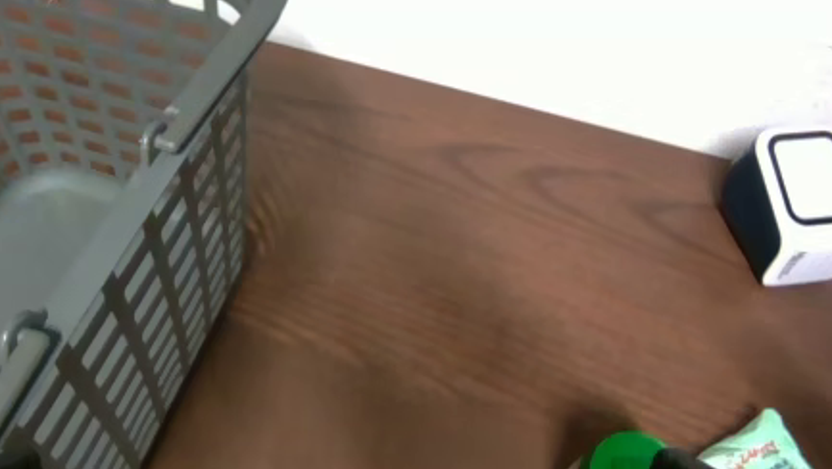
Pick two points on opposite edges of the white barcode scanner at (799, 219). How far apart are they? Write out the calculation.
Actual span ≈ 14.1 cm
Endpoints: (766, 130), (822, 280)
Span in pixels = √((822 - 766)² + (280 - 130)²) = 160 px
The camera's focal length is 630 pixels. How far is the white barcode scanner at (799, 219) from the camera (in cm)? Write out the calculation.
Depth = focal length × actual span / span in pixels = 630 × 14.1 / 160 = 55.5 cm
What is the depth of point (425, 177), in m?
0.612
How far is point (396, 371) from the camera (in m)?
0.501
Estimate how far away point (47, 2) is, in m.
0.410
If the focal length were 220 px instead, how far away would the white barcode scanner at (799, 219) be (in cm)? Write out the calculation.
Depth = focal length × actual span / span in pixels = 220 × 14.1 / 160 = 19.4 cm
